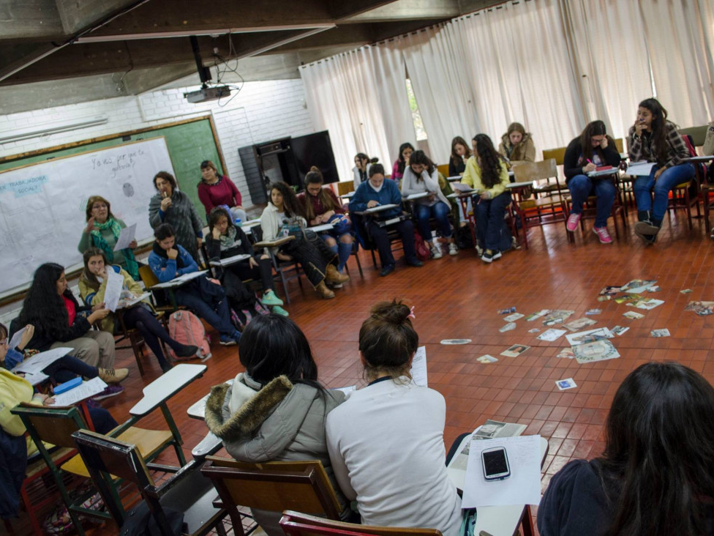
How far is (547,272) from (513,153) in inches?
88.9

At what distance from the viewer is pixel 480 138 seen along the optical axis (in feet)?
22.9

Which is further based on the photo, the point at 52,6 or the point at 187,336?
the point at 187,336

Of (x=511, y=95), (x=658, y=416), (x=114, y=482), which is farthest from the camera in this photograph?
(x=511, y=95)

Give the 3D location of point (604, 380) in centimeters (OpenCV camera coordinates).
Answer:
(150, 68, 367)

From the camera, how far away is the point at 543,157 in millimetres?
8501

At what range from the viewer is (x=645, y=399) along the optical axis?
51.8 inches

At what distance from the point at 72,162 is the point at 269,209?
3.21 meters

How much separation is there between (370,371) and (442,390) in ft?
6.65

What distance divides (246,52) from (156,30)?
2414 millimetres

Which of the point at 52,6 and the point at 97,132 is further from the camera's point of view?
the point at 97,132

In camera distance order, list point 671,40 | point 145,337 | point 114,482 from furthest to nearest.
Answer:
point 671,40
point 145,337
point 114,482

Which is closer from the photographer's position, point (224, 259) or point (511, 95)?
point (224, 259)

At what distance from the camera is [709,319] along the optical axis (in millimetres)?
4143

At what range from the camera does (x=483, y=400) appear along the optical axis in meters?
3.78

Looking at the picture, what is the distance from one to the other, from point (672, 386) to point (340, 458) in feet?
3.50

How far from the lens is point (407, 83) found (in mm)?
10316

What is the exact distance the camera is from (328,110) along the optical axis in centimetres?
1128

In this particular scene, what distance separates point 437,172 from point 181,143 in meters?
4.40

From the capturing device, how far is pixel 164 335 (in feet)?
18.6

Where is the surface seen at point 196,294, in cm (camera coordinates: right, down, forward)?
(-161, 27, 602)

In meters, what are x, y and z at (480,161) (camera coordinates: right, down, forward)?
(1.43, -1.23, 6.98)

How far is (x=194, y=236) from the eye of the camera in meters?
7.27
